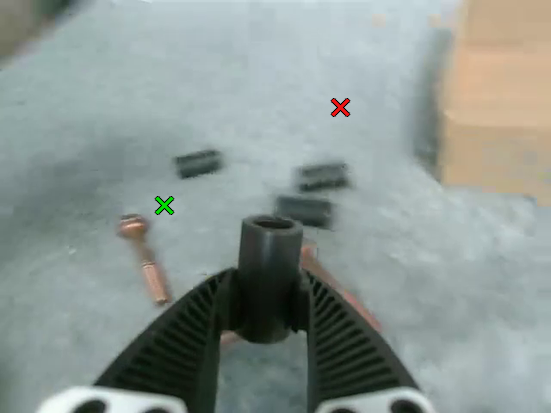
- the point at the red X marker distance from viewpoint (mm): 309
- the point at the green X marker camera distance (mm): 281
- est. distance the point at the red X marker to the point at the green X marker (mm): 155
